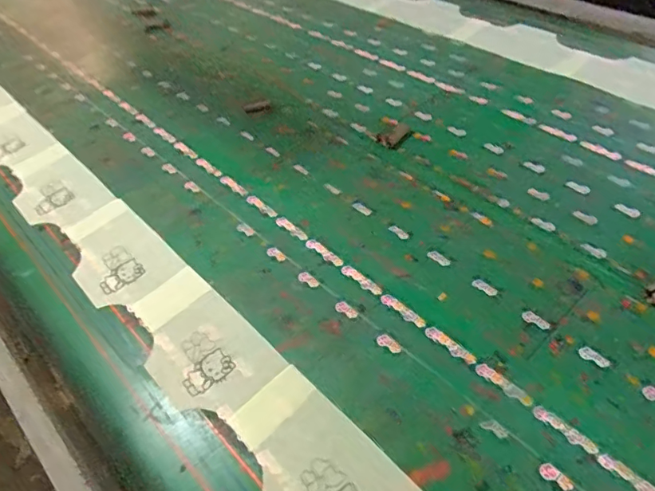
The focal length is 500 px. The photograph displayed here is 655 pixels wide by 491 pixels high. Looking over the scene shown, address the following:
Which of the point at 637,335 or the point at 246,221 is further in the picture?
the point at 246,221

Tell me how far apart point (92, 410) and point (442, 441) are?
1.517 ft

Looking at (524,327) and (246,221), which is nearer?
(524,327)

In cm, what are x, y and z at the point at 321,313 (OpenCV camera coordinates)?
(-0.8, 9.4, 68.6)

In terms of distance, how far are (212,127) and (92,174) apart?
28.3cm

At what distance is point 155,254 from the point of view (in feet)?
2.628

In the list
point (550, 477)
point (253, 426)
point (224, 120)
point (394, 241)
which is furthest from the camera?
point (224, 120)

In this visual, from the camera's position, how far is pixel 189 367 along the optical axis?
0.657 m

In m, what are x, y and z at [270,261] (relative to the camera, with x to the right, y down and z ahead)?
(-0.087, 0.024, 0.768)

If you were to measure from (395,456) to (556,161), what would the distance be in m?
0.567

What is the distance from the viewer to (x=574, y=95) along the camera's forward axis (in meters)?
0.958

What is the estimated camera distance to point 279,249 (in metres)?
0.773

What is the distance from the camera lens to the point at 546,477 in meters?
0.522

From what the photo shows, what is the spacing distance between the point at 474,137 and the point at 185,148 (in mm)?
566

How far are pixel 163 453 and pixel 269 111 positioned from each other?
0.745 m

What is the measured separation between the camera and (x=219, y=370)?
64.6 cm

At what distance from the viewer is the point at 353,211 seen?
31.47 inches

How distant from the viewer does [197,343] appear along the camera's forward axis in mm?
680

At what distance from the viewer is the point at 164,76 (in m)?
1.197

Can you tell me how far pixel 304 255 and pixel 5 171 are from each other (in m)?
0.701

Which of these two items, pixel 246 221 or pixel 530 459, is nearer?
pixel 530 459

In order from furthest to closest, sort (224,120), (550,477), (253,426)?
(224,120)
(253,426)
(550,477)

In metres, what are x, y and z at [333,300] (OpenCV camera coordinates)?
(0.008, 0.077, 0.696)
